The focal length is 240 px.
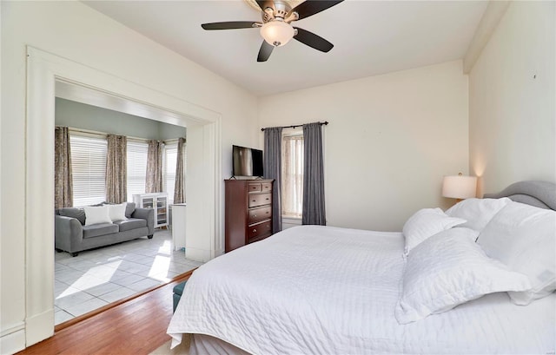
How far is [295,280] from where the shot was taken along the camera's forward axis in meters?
1.33

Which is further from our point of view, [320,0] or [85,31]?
[85,31]

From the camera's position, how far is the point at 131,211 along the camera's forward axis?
512 centimetres

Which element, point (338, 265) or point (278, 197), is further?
point (278, 197)

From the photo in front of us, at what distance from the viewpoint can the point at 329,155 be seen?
4.00 metres

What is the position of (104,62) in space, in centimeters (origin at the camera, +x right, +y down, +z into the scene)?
(-166, -110, 234)

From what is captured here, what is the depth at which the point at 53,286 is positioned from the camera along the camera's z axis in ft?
6.48

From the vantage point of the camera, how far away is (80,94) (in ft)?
7.80

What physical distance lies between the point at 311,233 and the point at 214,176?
1889 millimetres

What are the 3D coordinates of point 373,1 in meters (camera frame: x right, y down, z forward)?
(0.83, -1.54, 2.14)

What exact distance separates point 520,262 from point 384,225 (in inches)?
106

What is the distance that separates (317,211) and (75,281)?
331 centimetres

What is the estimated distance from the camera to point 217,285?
138 cm

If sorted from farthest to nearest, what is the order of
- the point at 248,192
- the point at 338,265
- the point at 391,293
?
the point at 248,192 > the point at 338,265 > the point at 391,293

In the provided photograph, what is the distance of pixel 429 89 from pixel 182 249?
179 inches

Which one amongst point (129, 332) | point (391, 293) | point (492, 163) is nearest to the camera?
point (391, 293)

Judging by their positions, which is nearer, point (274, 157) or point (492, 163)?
point (492, 163)

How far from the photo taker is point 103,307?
2.31 metres

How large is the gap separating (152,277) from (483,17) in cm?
456

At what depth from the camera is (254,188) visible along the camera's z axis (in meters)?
3.76

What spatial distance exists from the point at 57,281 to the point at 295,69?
400 cm

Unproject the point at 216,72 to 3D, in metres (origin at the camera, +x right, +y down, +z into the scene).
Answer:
(-0.91, -1.56, 3.61)

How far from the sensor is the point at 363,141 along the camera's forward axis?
376 centimetres
